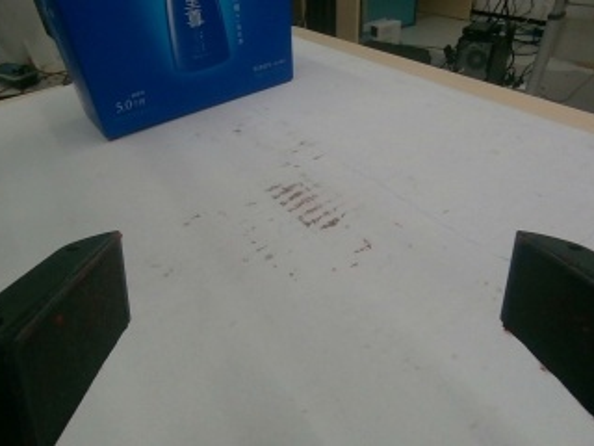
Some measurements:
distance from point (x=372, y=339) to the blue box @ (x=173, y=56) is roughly 0.29 meters
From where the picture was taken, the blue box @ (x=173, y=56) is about 0.34 meters away.
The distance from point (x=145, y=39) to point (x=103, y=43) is 0.03 meters.
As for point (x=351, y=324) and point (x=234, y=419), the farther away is point (x=351, y=324).
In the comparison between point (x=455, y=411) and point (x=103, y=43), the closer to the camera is point (x=455, y=411).
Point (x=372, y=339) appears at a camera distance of 0.16 meters.
